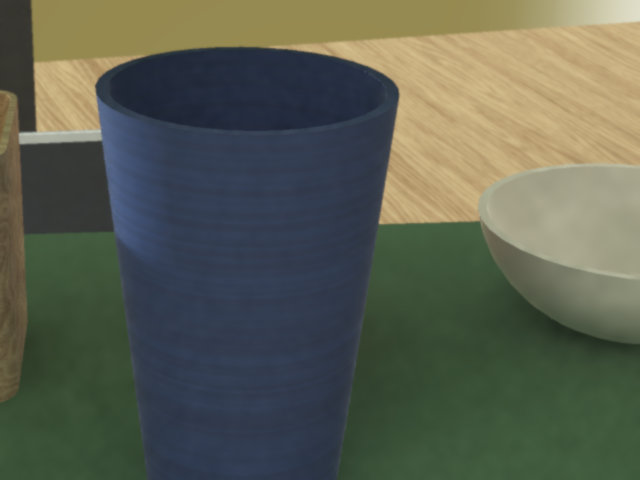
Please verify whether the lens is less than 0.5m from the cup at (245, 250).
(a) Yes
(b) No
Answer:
a
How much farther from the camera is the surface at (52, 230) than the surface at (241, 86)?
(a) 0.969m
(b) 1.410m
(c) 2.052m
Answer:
a
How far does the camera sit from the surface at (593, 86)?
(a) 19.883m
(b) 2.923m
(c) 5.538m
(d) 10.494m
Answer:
c
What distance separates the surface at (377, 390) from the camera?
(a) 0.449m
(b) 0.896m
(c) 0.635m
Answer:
a
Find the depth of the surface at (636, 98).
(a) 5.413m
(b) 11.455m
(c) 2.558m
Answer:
a
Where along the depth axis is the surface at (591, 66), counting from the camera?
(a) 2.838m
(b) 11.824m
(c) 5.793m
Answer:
c
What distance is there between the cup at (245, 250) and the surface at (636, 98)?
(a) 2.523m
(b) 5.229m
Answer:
b
